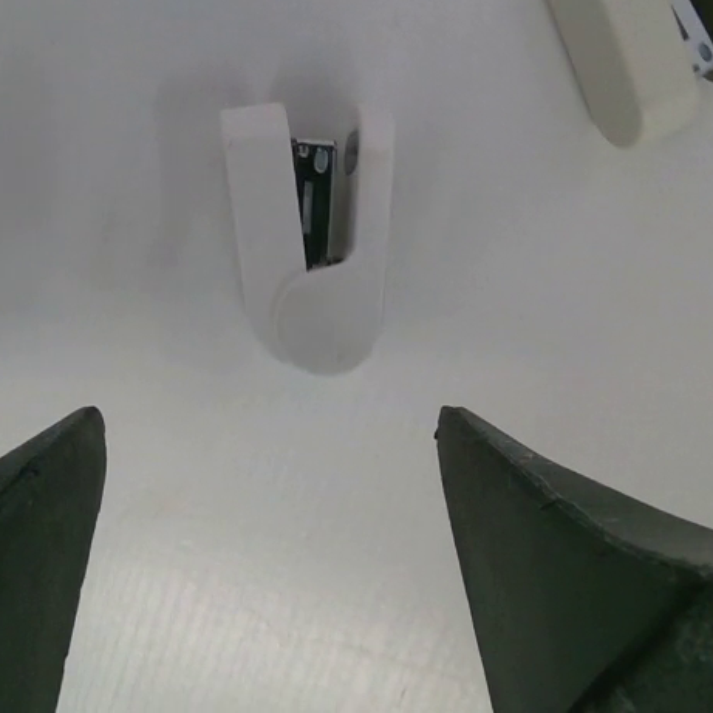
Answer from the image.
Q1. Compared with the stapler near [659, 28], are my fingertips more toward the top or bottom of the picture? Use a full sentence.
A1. The fingertips are nearer the bottom of the picture than the stapler near [659, 28].

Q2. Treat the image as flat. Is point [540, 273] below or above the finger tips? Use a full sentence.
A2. In the image, point [540, 273] is above the finger tips.

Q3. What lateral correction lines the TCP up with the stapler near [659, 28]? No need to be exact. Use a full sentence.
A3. The lateral move that lines the hand up with the stapler near [659, 28] is 9 centimeters to the right.

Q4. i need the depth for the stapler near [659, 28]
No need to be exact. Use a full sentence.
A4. The stapler near [659, 28] lies at roughly 16 centimeters from the camera.

